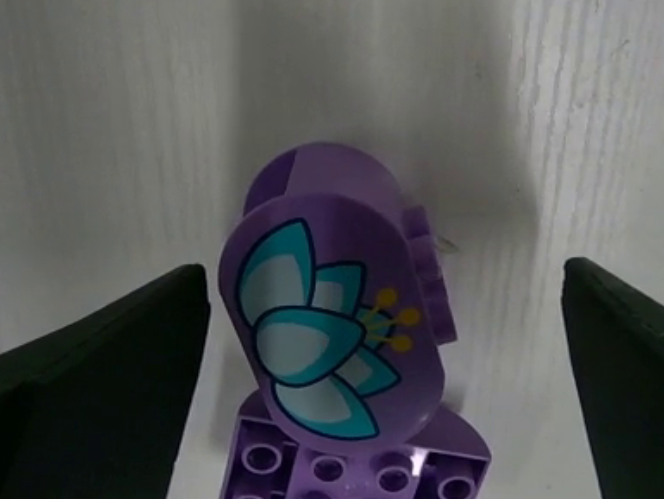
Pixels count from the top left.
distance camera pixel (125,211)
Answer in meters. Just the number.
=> 0.165
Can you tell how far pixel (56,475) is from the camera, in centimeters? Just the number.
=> 9.5
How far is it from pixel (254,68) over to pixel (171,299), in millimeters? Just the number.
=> 52
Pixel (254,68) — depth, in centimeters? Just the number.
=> 14.8
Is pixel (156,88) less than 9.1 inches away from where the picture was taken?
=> Yes
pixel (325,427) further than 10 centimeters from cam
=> Yes
